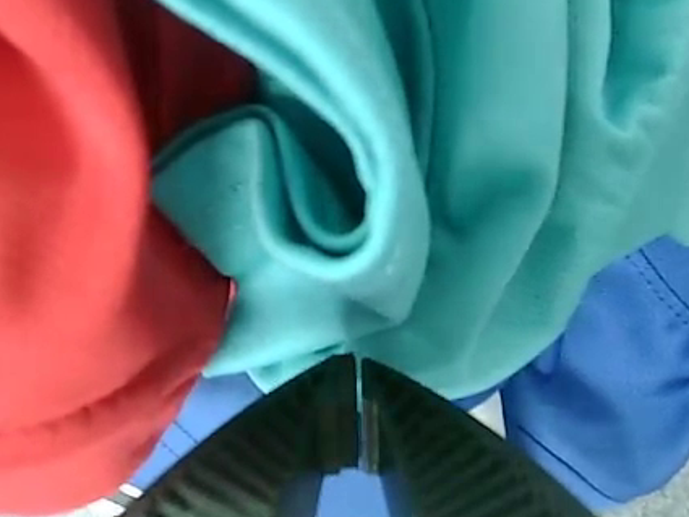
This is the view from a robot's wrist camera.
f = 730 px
depth reading for the blue shirt seen at (659, 347)	8.1 inches
the teal shirt seen at (529, 120) distance to camera	4.2 inches
camera-to-red shirt seen at (10, 217) distance	3.0 inches
lens-to-spot at (513, 414) distance	8.1 inches
camera range to the spot at (524, 75)	4.1 inches
